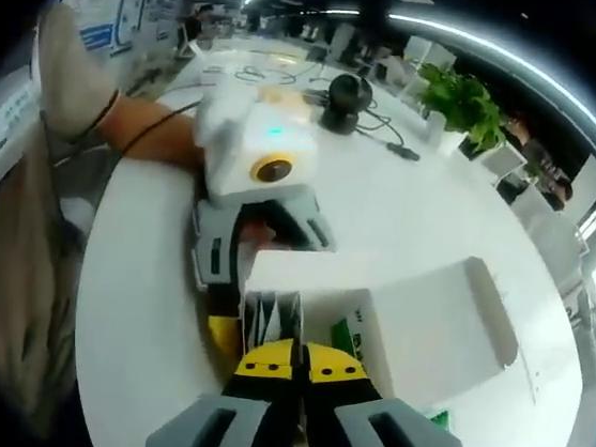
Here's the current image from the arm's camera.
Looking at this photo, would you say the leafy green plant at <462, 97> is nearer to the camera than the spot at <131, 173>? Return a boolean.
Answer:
false
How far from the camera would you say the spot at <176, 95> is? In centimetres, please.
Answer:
43.3 centimetres
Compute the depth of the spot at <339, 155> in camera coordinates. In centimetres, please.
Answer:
39.5 centimetres
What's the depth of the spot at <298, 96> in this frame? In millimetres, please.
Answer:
436 millimetres
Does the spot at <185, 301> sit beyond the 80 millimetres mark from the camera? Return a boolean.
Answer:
true
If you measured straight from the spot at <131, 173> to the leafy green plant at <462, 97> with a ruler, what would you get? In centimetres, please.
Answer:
79.6 centimetres
